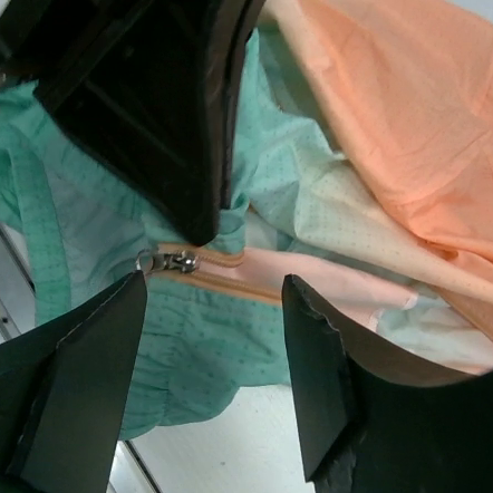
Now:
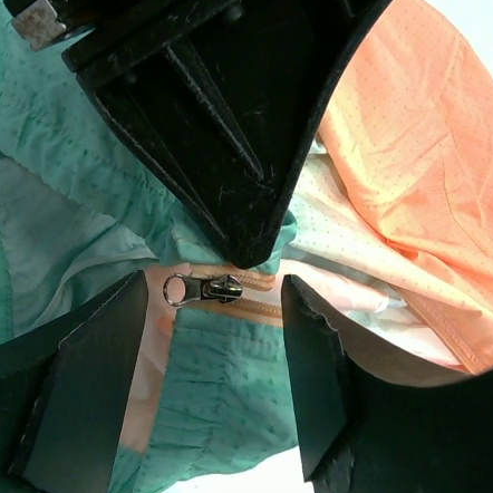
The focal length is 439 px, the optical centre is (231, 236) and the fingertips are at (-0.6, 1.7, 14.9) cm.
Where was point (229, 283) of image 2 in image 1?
[187, 257]
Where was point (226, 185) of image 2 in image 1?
[166, 177]
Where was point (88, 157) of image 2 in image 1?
[100, 169]
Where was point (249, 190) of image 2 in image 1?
[183, 180]
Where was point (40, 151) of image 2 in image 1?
[73, 168]
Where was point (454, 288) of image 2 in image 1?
out of view
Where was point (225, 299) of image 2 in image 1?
[183, 269]
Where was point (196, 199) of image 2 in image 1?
[149, 189]
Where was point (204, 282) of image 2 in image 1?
[167, 256]
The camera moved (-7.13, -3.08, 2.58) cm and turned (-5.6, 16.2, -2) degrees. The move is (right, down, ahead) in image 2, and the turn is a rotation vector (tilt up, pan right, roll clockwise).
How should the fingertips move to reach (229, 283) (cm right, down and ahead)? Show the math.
In image 1: (187, 257)
Lens distortion: small
Without the rotation = (187, 257) rotated by (5.6, -16.2, 2) degrees = (54, 210)
Disparity in x = 54 - 229 = -175 px
Pixels from centre = 54 - 231 = -177 px
Depth = (focal length * move right - pixels from centre * move ahead) / disparity = (439 * (-7.13) - (-177) * 2.58) / (-175) = (-3130.07 - (-456.66)) / (-175) = -2673.41 / (-175) = 15.3 cm
Right of the camera = (x - centre x) * depth / focal length = (229 - 231) * 15.3 / 439 = -0.1 cm
Down from the camera = (y - centre y) * depth / focal length = (283 - 236) * 15.3 / 439 = 1.6 cm
From the fingertips = (right, down, depth) - fingertips = (-0.1, 1.6, 15.3) - (-0.6, 1.7, 14.9) = (0.5, -0.1, 0.4) cm
Between the fingers? yes
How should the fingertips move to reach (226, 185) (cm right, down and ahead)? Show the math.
In image 1: (166, 177)
Lens distortion: small
Without the rotation = (166, 177) rotated by (5.6, -16.2, 2) degrees = (30, 120)
Disparity in x = 30 - 226 = -196 px
Pixels from centre = 30 - 231 = -201 px
Depth = (focal length * move right - pixels from centre * move ahead) / disparity = (439 * (-7.13) - (-201) * 2.58) / (-196) = (-3130.07 - (-518.58)) / (-196) = -2611.49 / (-196) = 13.3 cm
Right of the camera = (x - centre x) * depth / focal length = (226 - 231) * 13.3 / 439 = -0.2 cm
Down from the camera = (y - centre y) * depth / focal length = (185 - 236) * 13.3 / 439 = -1.5 cm
From the fingertips = (right, down, depth) - fingertips = (-0.2, -1.5, 13.3) - (-0.6, 1.7, 14.9) = (0.4, -3.2, -1.6) cm
Between the fingers? no
